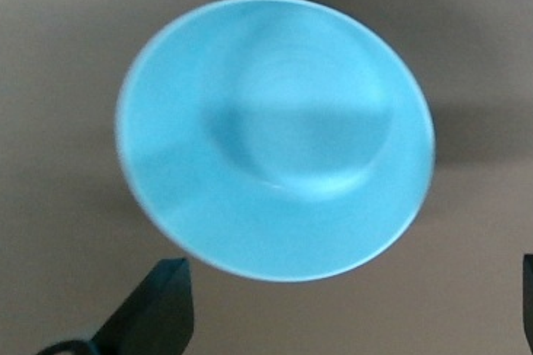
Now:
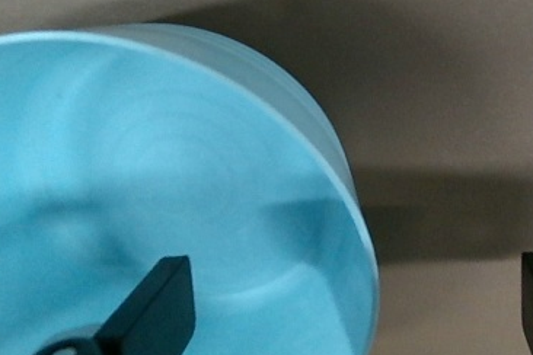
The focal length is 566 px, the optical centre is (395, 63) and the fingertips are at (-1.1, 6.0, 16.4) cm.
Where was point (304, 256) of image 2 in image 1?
[369, 163]
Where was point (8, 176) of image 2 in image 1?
[188, 99]
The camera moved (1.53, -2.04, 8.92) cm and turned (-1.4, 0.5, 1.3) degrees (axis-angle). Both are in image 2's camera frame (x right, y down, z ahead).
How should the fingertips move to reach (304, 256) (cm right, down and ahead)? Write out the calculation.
Same point in image 1: (369, 163)
Lens distortion: small
With the camera's turn undone = (369, 163) rotated by (1.4, -0.5, -1.3) degrees = (366, 149)
Parallax in y = 149 - 256 = -107 px
Pixels from centre = 149 - 63 = 86 px
Depth = (focal length × move down - pixels from centre × move ahead) / parallax = (566 × (-2.04) - 86 × 8.92) / (-107) = (-1154.64 - 767.12) / (-107) = -1921.76 / (-107) = 18.0 cm
Right of the camera = (x - centre x) × depth / focal length = (304 - 395) × 18.0 / 566 = -2.9 cm
Down from the camera = (y - centre y) × depth / focal length = (256 - 63) × 18.0 / 566 = 6.1 cm
Offset = (right, down, depth) - fingertips = (-2.9, 6.1, 18.0) - (-1.1, 6.0, 16.4) = (-1.8, 0.1, 1.6) cm
Between the fingers? no
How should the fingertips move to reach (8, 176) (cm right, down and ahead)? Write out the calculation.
Same point in image 1: (188, 99)
Lens distortion: small
With the camera's turn undone = (188, 99) rotated by (1.4, -0.5, -1.3) degrees = (183, 90)
Parallax in x = 183 - 8 = 175 px
Pixels from centre = 183 - 395 = -212 px
Depth = (focal length × move right - pixels from centre × move ahead) / parallax = (566 × 1.53 - (-212) × 8.92) / 175 = (865.98 - (-1891.04)) / 175 = 2757.02 / 175 = 15.8 cm
Right of the camera ≈ -11.0 cm
Down from the camera ≈ 3.2 cm
Offset = (right, down, depth) - fingertips = (-11.0, 3.2, 15.8) - (-1.1, 6.0, 16.4) = (-9.9, -2.8, -0.6) cm
Between the fingers? no
